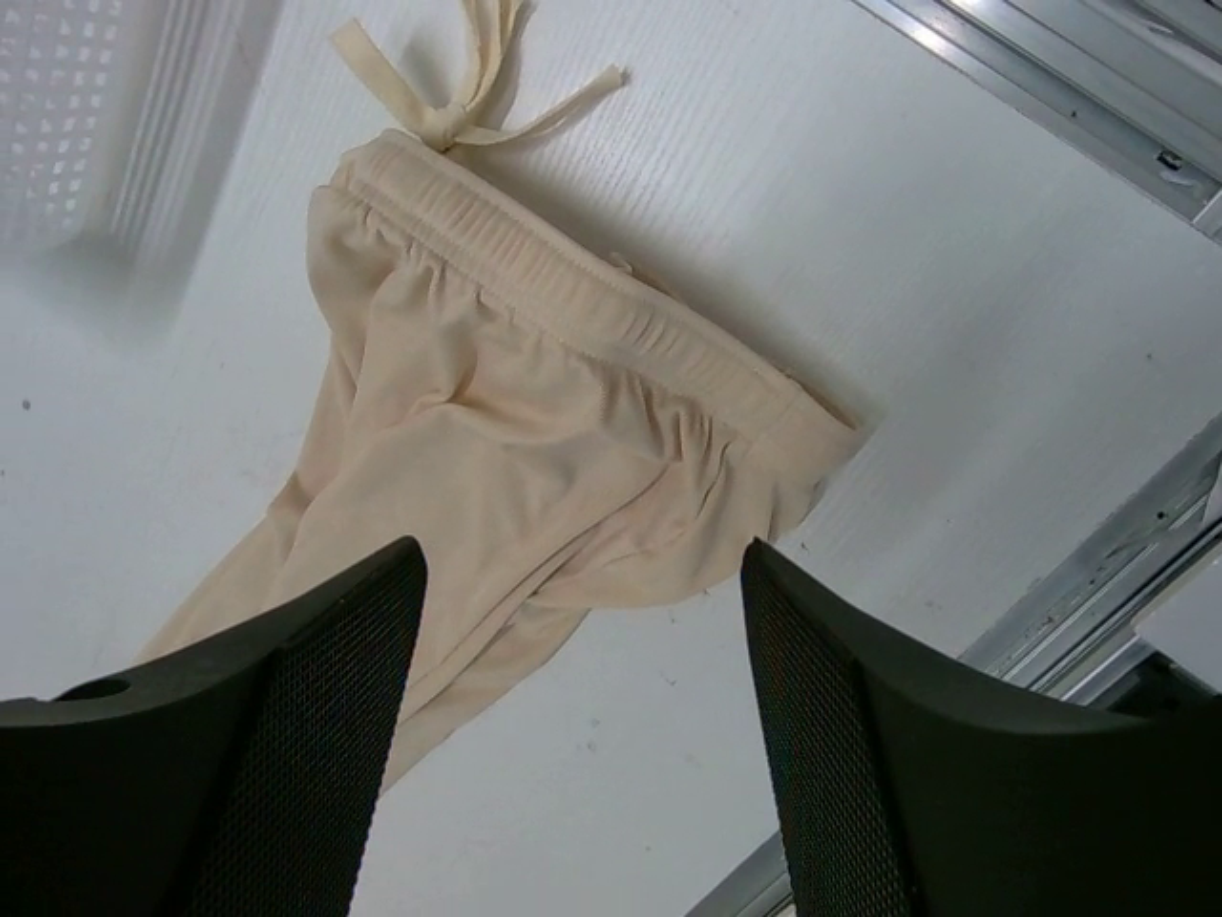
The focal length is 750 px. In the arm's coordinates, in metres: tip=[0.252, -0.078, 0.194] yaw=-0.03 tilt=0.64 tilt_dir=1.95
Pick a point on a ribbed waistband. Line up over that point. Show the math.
Ribbed waistband: pixel (527, 266)
Going straight down, the gripper lands at: (713, 395)
Gap right in the image ≈ -0.062 m
Gap up in the image ≈ 0.050 m
Image right, in the arm's axes = (cos(yaw), sin(yaw)) = (cos(-0.03), sin(-0.03)) = (1.000, -0.030)
Image up, in the arm's axes = (-sin(yaw), cos(yaw)) = (0.030, 1.000)
Move = gap right × image right + gap up × image up = -0.062 × (1.000, -0.030) + 0.050 × (0.030, 1.000) = (-0.060, 0.052) m
Target = tip + move = (0.252, -0.078) + (-0.060, 0.052) = (0.192, -0.026) m
Distance to move = √((-0.060)² + 0.052²) = 0.079 m
Lined up already (within 0.02 m)? 0.079 ≥ 0.02, so no
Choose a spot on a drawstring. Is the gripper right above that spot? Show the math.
Drawstring: pixel (443, 128)
Going straight down, the gripper lands at: (713, 395)
Gap right in the image ≈ -0.116 m
Gap up in the image ≈ 0.102 m
Image right, in the arm's axes = (cos(yaw), sin(yaw)) = (cos(-0.03), sin(-0.03)) = (1.000, -0.030)
Image up, in the arm's axes = (-sin(yaw), cos(yaw)) = (0.030, 1.000)
Move = gap right × image right + gap up × image up = -0.116 × (1.000, -0.030) + 0.102 × (0.030, 1.000) = (-0.113, 0.105) m
Target = tip + move = (0.252, -0.078) + (-0.113, 0.105) = (0.139, 0.027) m
Distance to move = √((-0.113)² + 0.105²) = 0.154 m
Lined up (within 0.02 m)? 0.154 ≥ 0.02, so no
